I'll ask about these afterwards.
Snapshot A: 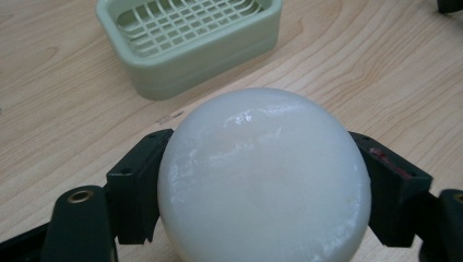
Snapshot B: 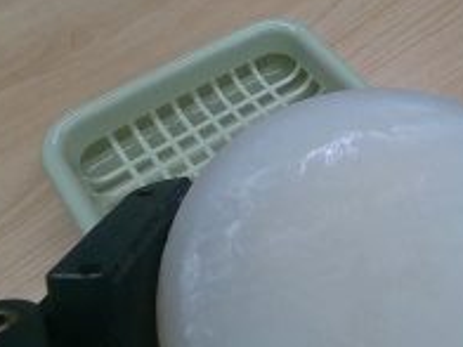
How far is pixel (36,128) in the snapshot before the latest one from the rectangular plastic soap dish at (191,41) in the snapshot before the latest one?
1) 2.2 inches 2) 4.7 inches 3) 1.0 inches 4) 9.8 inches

2) 4.7 inches

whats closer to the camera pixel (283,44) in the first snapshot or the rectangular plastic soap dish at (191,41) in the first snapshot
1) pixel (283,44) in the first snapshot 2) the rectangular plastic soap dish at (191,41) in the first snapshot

2) the rectangular plastic soap dish at (191,41) in the first snapshot

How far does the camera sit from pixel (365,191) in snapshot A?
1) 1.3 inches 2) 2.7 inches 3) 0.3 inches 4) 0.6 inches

2) 2.7 inches

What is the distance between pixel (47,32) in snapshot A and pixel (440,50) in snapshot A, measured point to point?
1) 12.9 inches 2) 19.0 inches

1) 12.9 inches

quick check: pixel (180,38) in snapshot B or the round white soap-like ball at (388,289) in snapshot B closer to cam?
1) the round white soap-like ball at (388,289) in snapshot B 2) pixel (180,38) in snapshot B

1) the round white soap-like ball at (388,289) in snapshot B

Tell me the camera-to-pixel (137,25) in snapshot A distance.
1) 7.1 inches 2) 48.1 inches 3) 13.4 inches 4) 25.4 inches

1) 7.1 inches

